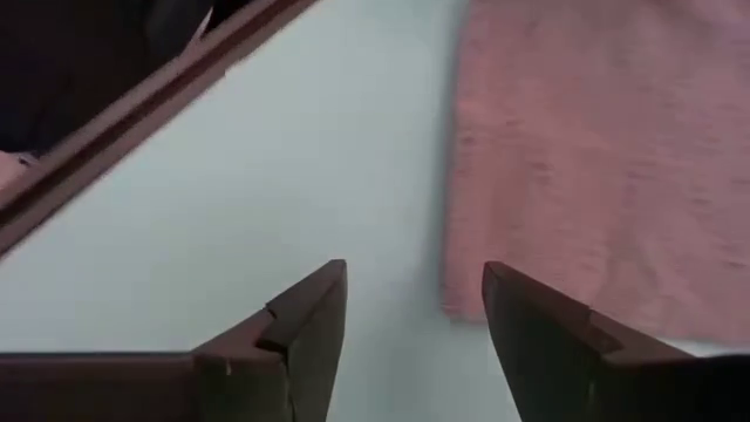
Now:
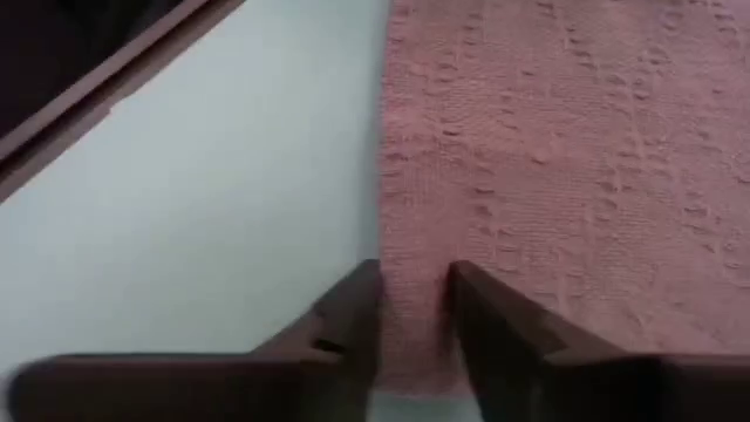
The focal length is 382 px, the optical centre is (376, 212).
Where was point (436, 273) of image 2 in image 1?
[480, 261]
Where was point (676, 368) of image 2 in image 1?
on the gripper
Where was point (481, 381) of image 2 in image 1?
on the gripper
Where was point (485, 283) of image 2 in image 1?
on the gripper
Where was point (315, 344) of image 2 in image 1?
on the gripper
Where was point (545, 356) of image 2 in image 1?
on the gripper
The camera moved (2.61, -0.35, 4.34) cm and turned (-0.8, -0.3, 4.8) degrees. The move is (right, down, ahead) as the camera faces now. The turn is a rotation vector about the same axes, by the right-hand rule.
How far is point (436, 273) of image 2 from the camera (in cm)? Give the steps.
Same point in image 1: (480, 261)
Lens distortion: small
With the camera's turn undone = (480, 261) rotated by (0.8, 0.3, -4.8) degrees = (486, 247)
Parallax in x = 486 - 436 = 50 px
Pixels from centre = 486 - 376 = 110 px
Depth = (focal length · move right - pixels from centre · move ahead) / parallax = (382 · 2.61 - 110 · 4.34) / 50 = (997.02 - 477.4) / 50 = 519.62 / 50 = 10.4 cm
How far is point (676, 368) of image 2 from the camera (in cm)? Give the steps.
Same point in image 1: it moves with the camera, so can't triangulate
Depth by eye ≈ 3.5 cm
